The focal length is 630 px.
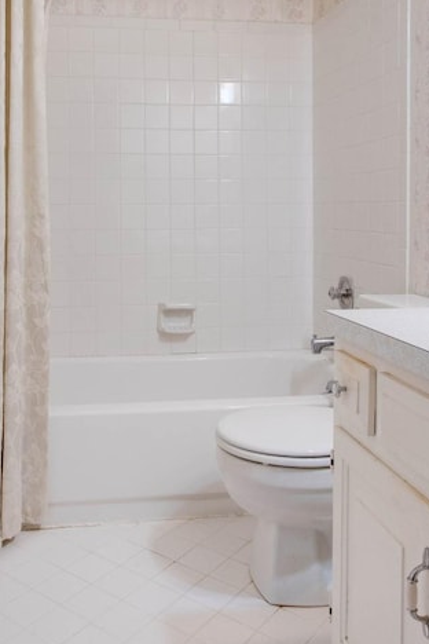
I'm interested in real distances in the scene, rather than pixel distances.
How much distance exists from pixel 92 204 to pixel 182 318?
0.63m

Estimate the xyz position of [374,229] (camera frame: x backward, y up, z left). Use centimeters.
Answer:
(-224, 34, -57)

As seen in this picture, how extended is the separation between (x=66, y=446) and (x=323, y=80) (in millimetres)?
1816

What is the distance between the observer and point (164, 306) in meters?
2.71

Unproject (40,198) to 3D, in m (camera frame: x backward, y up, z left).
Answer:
(-1.87, 0.38, 0.54)

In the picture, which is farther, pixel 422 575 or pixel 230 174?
pixel 230 174

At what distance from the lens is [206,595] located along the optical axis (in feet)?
5.83

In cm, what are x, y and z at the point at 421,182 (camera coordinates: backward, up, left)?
(-190, 43, -63)

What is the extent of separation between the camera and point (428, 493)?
0.95 metres

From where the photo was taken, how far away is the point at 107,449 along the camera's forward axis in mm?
2086

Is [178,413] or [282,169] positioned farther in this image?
[282,169]

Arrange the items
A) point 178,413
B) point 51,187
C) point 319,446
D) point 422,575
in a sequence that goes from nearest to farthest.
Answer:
point 422,575, point 319,446, point 178,413, point 51,187

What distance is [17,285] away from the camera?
186 centimetres

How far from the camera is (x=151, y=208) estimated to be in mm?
2664

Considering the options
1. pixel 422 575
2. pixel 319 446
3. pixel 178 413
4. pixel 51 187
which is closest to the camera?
pixel 422 575

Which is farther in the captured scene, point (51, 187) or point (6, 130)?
point (51, 187)

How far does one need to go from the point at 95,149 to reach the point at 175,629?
179 cm

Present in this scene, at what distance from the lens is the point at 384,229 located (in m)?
2.17

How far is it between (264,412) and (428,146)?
921mm

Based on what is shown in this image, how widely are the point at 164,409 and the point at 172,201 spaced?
0.99 meters

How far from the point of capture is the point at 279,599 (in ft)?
5.74

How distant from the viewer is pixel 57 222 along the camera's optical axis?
8.51 feet

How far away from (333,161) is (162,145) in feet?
2.39
